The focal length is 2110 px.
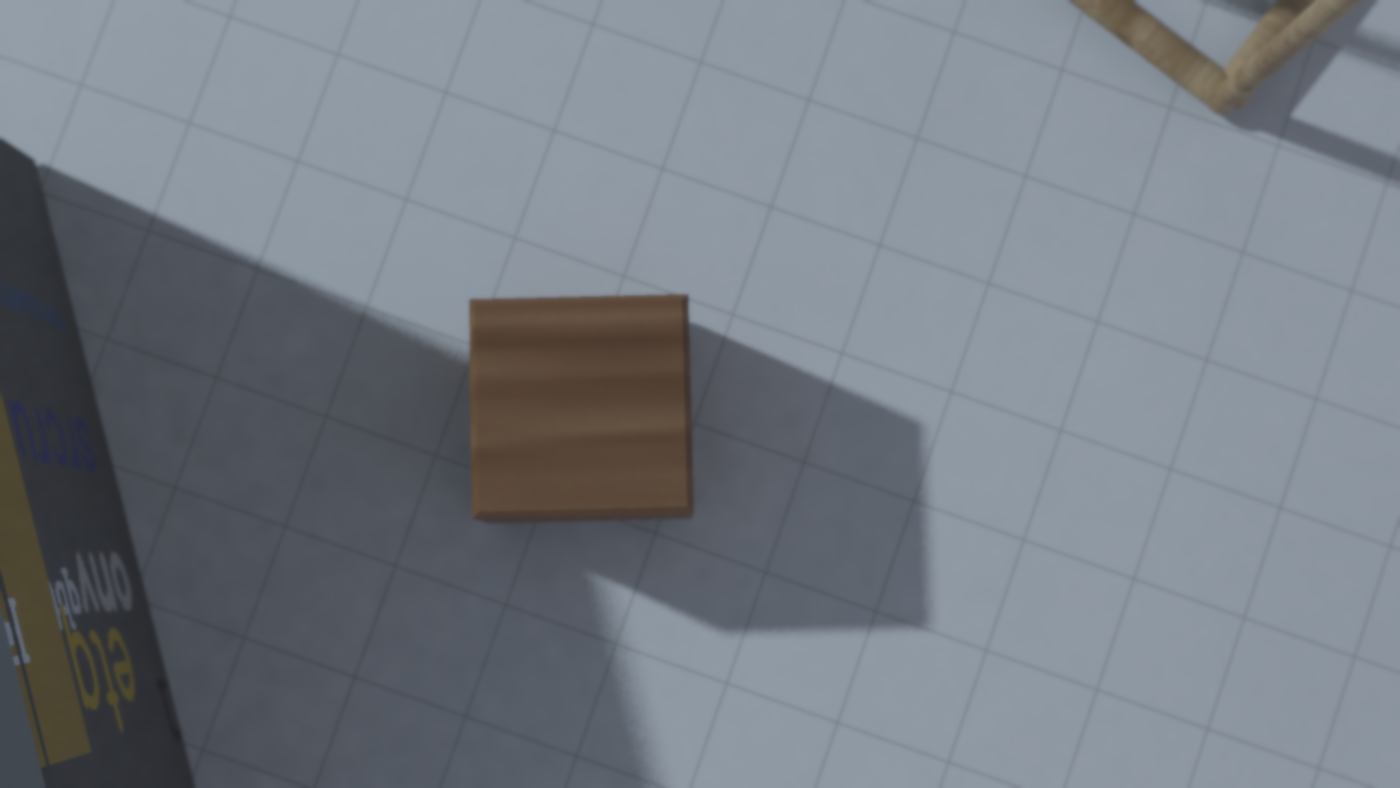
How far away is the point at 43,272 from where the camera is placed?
288 mm

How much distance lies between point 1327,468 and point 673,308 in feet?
0.327

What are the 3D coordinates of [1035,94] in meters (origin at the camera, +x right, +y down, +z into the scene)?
(0.049, -0.043, 0.305)

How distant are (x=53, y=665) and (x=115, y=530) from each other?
47 mm

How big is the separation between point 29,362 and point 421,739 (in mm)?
75

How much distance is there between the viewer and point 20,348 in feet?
0.875

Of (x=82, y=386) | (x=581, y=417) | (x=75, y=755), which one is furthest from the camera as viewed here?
(x=82, y=386)

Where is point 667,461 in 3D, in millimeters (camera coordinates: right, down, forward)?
(-4, 9, 271)

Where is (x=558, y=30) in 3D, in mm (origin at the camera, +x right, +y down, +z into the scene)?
(-20, -53, 305)

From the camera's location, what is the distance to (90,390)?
29.6cm

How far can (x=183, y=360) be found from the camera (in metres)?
0.300

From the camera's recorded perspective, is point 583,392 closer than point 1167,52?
Yes

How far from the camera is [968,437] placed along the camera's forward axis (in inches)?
11.84

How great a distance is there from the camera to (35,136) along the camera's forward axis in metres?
0.302

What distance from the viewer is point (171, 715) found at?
0.292 metres

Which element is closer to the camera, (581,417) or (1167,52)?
(581,417)

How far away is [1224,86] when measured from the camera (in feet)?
0.971

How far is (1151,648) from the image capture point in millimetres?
299

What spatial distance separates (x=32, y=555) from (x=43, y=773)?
2.8 cm

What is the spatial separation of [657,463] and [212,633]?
7.2 cm

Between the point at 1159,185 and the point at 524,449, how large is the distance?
102 millimetres

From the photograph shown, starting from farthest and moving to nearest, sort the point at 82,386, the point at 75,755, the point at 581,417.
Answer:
the point at 82,386
the point at 581,417
the point at 75,755
